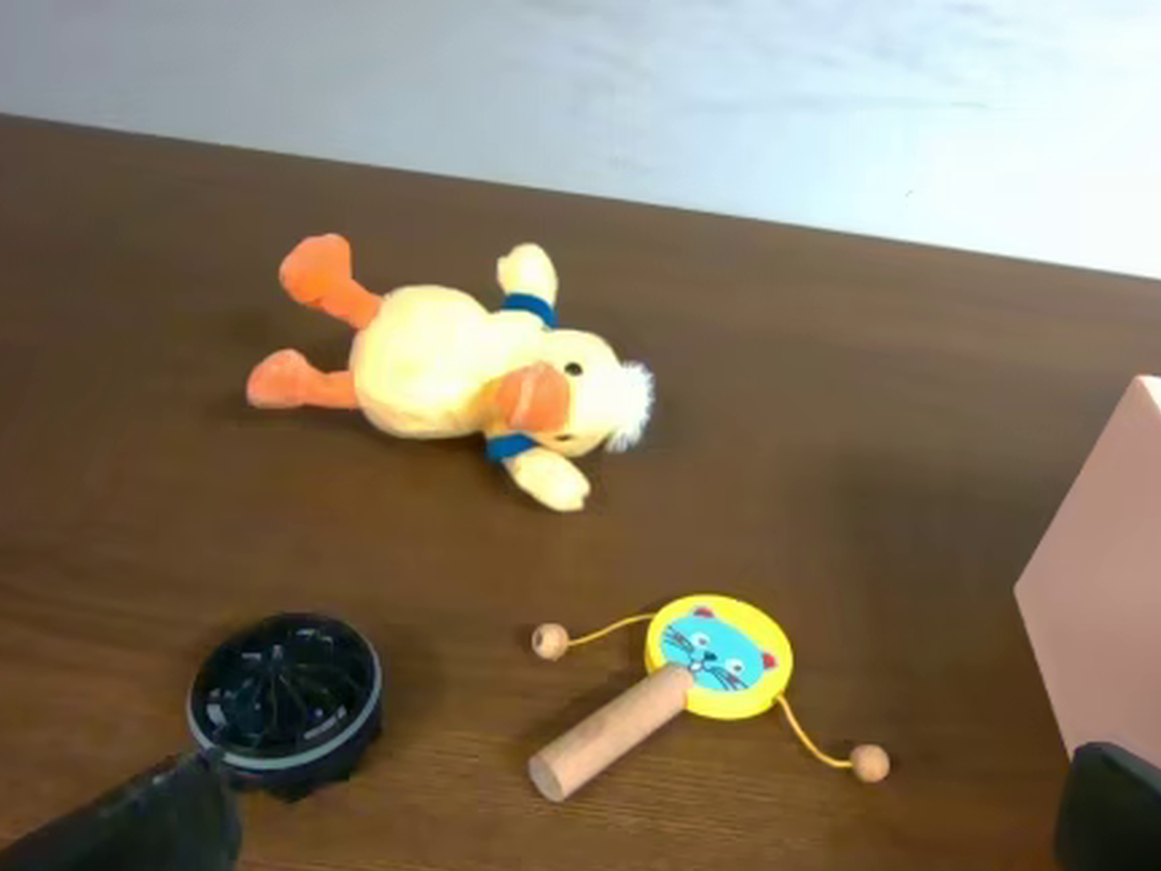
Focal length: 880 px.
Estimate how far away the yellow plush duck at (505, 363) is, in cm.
35.1
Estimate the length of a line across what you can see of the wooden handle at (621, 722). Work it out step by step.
Actual size: about 6.0 cm
Endpoints: (536, 787), (689, 672)
Size in pixels = sqrt((689 - 536)^2 + (787 - 672)^2) = 191 px
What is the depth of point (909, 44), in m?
0.53
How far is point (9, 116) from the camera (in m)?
0.58
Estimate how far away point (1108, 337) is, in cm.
52.7
